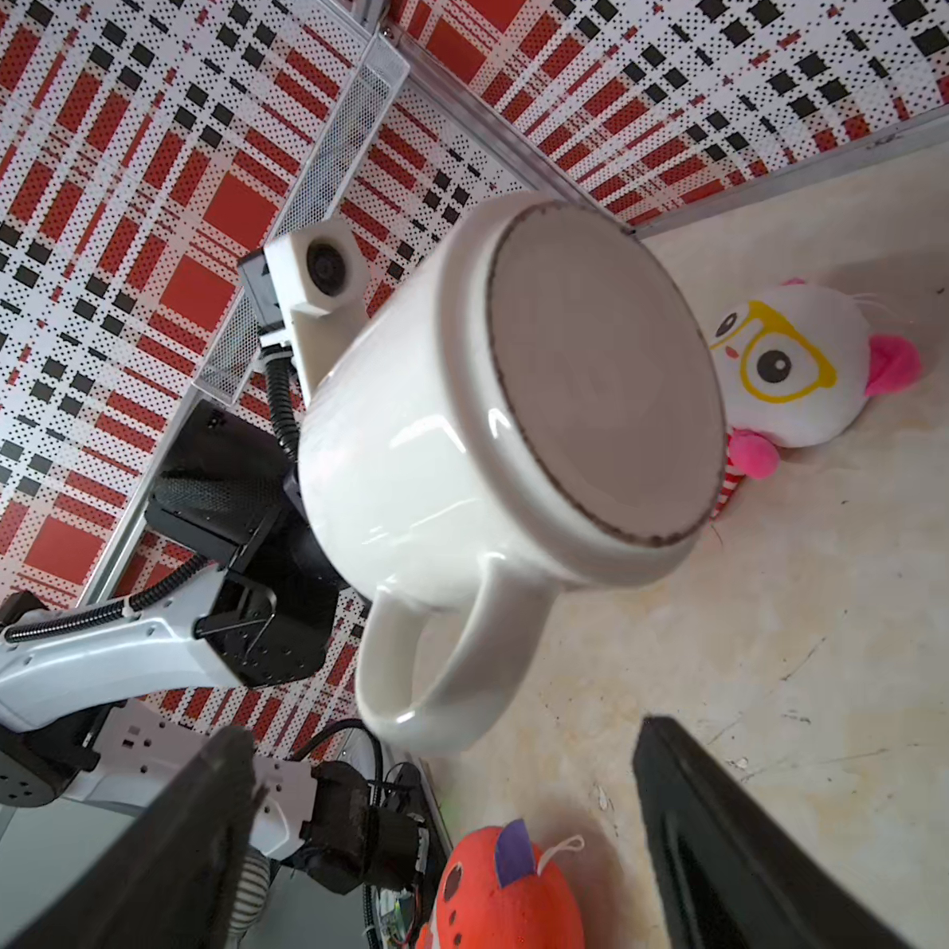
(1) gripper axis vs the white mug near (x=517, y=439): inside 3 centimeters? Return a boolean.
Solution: false
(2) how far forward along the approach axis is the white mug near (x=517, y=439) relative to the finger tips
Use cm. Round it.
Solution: 2 centimeters
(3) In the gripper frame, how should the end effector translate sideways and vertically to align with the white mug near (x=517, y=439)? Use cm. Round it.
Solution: right by 1 centimeter, then up by 5 centimeters
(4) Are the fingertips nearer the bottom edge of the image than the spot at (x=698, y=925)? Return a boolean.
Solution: false
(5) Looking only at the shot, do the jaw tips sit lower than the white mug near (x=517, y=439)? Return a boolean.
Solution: true
